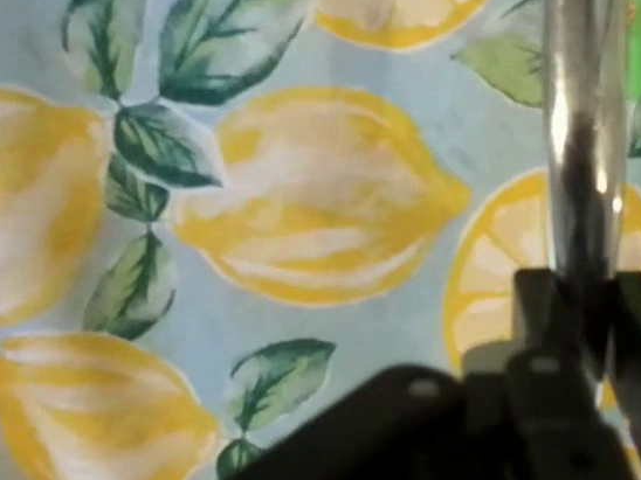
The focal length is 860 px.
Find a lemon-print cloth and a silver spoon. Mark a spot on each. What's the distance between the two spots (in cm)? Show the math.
Lemon-print cloth: at (314, 193), depth ≈ 25.8 cm
Silver spoon: at (585, 47), depth ≈ 16.4 cm
Offset in the image plane ≈ 6.9 cm
Depth offset = 25.8 - 16.4 = 9.4 cm
Distance = √(offset in the image plane² + depth offset²) = √(6.9² + 9.4²) = 11.7 cm
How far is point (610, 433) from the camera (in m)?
0.10
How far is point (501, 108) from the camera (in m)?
0.25
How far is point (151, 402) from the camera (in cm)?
27.0
